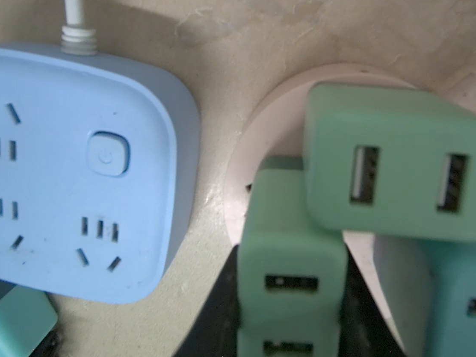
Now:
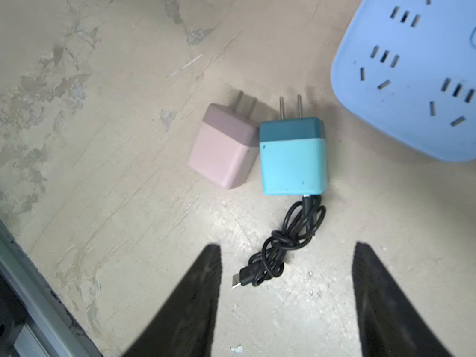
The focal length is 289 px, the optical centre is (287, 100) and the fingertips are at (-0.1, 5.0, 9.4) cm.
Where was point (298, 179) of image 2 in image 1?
out of view
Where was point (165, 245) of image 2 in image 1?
out of view
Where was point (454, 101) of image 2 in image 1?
[102, 243]
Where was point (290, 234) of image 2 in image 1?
out of view
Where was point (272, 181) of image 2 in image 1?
out of view
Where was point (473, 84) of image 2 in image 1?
[113, 217]
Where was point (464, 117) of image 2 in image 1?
[119, 257]
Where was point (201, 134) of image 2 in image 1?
out of view
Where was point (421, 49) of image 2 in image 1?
[38, 188]
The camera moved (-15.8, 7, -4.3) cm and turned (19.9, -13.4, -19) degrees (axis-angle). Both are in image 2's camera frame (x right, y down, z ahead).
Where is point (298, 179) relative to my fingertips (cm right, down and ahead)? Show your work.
Match in image 1: out of view, so can't triangulate
Estimated depth ≈ 17.8 cm
Right of the camera ≈ 0.7 cm
Down from the camera ≈ 4.6 cm
Offset = (right, down, depth) − fingertips = (0.7, 4.6, 17.8) − (-0.1, 5.0, 9.4) = (0.8, -0.4, 8.4) cm
Between the fingers? no
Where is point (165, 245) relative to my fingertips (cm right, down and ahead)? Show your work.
Match in image 1: out of view, so can't triangulate
Estimated depth ≈ 22.8 cm
Right of the camera ≈ -9.6 cm
Down from the camera ≈ 10.7 cm
Offset = (right, down, depth) − fingertips = (-9.6, 10.7, 22.8) − (-0.1, 5.0, 9.4) = (-9.5, 5.7, 13.4) cm
Between the fingers? no
